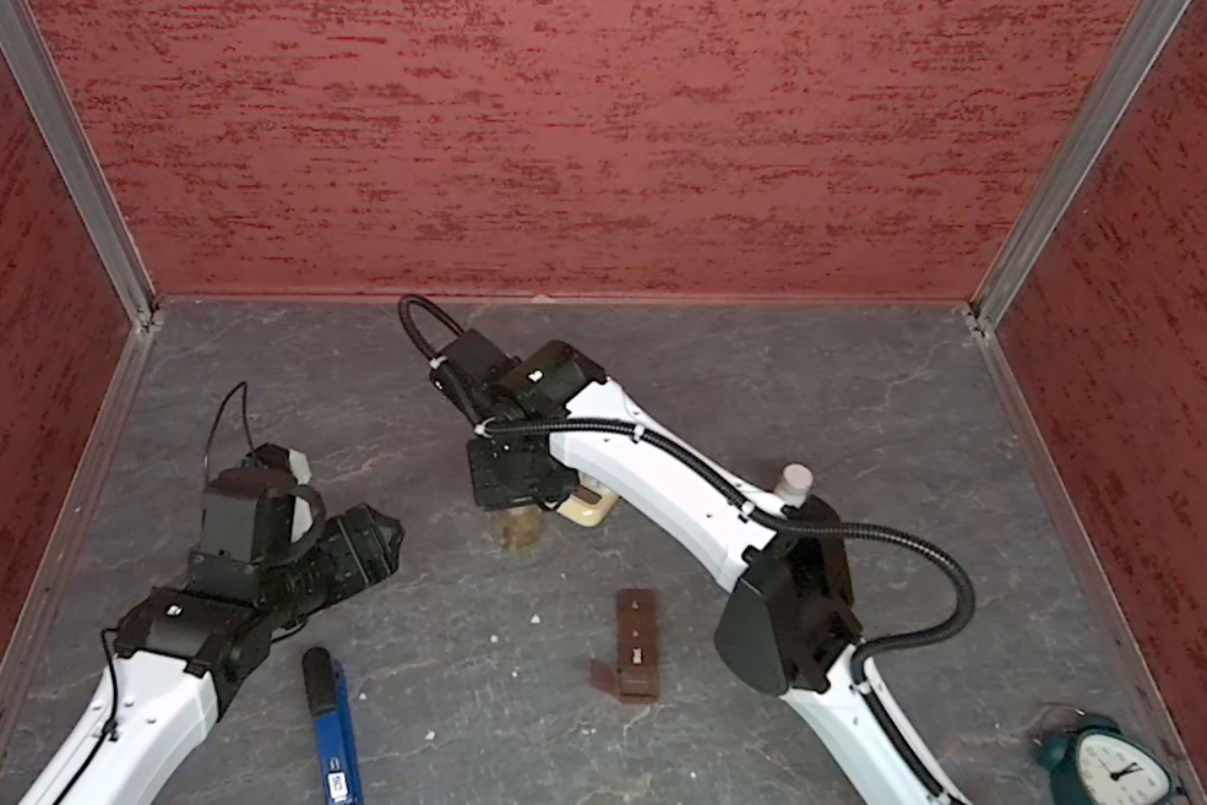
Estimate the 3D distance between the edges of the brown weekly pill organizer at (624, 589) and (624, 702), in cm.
11.4
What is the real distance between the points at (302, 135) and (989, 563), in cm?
93.1
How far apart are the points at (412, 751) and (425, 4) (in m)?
0.758
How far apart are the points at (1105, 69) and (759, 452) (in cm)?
56.7
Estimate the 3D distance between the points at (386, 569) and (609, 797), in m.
0.315
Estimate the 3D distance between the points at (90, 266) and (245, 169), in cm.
25.1
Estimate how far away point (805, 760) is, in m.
0.857
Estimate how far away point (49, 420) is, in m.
1.054
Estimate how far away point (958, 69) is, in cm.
99.1
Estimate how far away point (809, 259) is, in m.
1.206
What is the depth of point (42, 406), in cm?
103.9
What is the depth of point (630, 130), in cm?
105.0
